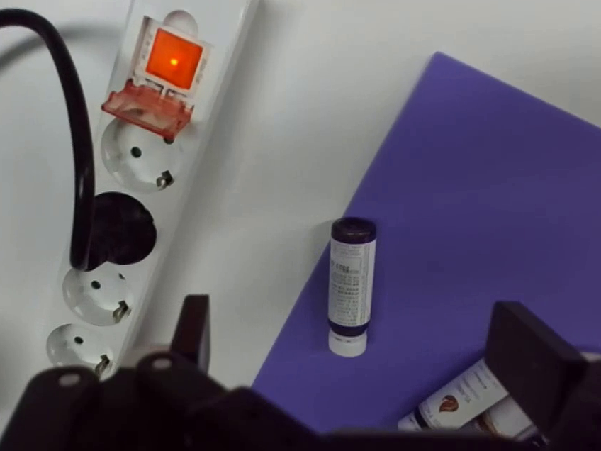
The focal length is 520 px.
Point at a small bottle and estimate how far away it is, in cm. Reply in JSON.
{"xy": [354, 231], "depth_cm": 27.2}
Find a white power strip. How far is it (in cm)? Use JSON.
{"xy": [146, 171], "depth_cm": 26.8}
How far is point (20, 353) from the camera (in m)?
0.357
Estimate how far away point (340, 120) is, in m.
0.270
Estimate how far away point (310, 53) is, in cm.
25.8
